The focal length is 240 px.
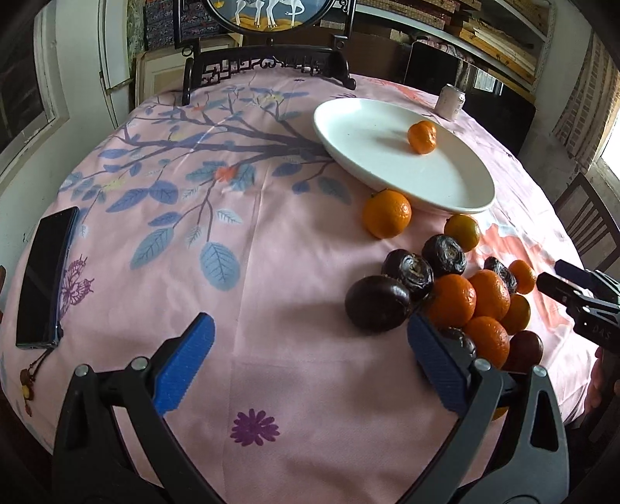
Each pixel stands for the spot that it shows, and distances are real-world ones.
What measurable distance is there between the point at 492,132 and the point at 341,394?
5.835 feet

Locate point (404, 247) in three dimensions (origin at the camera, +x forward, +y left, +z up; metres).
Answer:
(0.195, -0.082, -0.001)

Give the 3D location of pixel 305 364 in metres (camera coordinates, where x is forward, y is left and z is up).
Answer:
(0.131, 0.003, -0.071)

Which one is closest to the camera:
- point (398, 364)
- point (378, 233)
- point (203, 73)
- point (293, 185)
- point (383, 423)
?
point (383, 423)

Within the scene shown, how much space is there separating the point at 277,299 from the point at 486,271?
0.530 feet

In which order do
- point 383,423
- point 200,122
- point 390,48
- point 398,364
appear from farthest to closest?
point 390,48 > point 200,122 > point 398,364 > point 383,423

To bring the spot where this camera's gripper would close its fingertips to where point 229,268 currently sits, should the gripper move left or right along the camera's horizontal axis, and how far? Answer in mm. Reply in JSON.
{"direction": "left", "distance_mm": 58}

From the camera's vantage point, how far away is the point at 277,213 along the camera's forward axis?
19.9 centimetres

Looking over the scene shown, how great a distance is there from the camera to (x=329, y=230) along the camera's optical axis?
0.641 ft

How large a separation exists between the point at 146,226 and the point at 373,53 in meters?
1.269

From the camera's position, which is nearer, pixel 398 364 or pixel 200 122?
pixel 398 364

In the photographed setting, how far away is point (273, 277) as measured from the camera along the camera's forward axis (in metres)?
0.164

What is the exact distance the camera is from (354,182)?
24.0 centimetres

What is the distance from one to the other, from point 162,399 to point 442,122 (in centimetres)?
60.9

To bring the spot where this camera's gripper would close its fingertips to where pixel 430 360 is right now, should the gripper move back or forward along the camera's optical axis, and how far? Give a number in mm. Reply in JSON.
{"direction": "back", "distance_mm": 49}

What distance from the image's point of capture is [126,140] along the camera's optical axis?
0.865 feet

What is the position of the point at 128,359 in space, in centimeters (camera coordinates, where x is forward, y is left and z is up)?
(11.0, 12.0, -7.5)

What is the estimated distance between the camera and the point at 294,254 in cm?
17.8

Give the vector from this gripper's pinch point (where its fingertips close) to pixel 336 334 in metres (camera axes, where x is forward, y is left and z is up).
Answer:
(0.015, -0.017, -0.022)

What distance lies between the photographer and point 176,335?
12.8 centimetres

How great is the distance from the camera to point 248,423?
0.103m

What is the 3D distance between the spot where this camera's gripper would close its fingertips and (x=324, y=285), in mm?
37

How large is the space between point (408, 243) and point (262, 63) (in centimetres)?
50.7

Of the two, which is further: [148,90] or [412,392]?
[148,90]

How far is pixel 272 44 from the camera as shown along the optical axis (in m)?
0.378

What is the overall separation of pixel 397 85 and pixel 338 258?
27.42 inches

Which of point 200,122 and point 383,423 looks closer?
point 383,423
